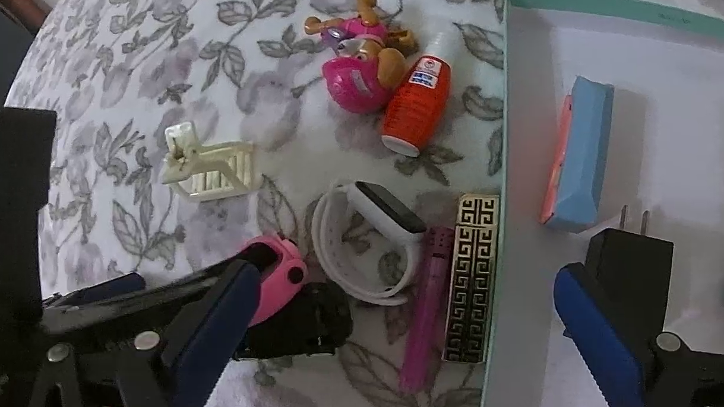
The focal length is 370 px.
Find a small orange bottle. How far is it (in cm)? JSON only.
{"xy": [415, 108], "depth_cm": 18.3}
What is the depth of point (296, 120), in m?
0.21
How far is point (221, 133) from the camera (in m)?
0.22
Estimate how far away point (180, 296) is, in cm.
10.6
